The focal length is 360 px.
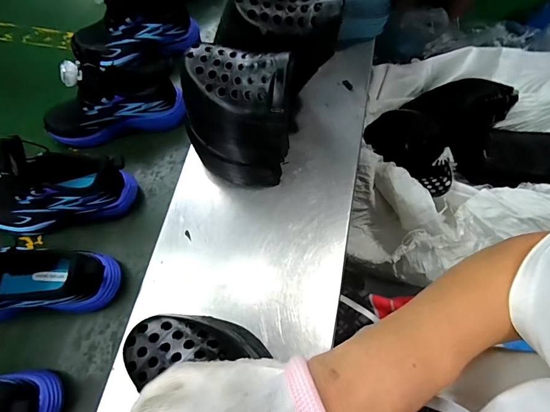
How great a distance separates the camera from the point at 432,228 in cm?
62.3

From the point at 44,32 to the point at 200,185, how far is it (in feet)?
1.48

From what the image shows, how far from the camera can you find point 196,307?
1.405 ft

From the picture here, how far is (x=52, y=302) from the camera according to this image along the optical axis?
1.346 feet

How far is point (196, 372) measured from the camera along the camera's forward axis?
0.21 meters

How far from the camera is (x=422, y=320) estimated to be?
0.23m

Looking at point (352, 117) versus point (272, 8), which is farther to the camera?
point (352, 117)

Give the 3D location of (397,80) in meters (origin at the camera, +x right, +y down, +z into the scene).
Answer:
(0.264, -0.269, 0.774)

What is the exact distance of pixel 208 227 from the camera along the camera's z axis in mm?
472

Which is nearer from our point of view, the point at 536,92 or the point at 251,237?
the point at 251,237

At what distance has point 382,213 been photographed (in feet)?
2.36

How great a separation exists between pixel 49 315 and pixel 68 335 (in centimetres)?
3.7

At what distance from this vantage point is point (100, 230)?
0.51 m

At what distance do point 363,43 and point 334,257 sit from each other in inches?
14.25

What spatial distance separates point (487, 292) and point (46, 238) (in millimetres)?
521

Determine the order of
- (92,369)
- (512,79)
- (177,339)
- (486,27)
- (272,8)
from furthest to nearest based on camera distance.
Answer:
(486,27) > (512,79) > (92,369) > (272,8) > (177,339)

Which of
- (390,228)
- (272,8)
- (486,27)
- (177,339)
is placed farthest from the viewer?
(486,27)

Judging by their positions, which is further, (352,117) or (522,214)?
(522,214)

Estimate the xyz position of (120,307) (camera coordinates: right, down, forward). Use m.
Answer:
(-0.191, 0.125, 0.453)

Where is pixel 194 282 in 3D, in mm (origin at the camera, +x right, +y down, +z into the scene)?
(-97, 93, 443)

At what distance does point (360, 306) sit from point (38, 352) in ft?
1.31

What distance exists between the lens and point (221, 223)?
475 mm

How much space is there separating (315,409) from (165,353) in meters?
0.18
